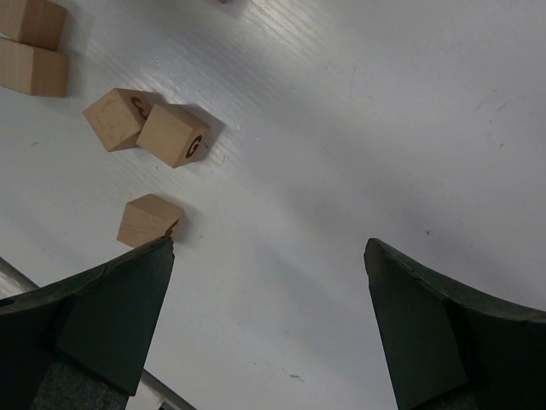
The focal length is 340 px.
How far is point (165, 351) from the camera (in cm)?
28.4
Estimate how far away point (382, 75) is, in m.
0.207
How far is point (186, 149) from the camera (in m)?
0.212
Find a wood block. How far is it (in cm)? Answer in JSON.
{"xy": [118, 115], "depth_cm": 20.8}
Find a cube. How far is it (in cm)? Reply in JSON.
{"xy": [150, 218], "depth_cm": 22.2}
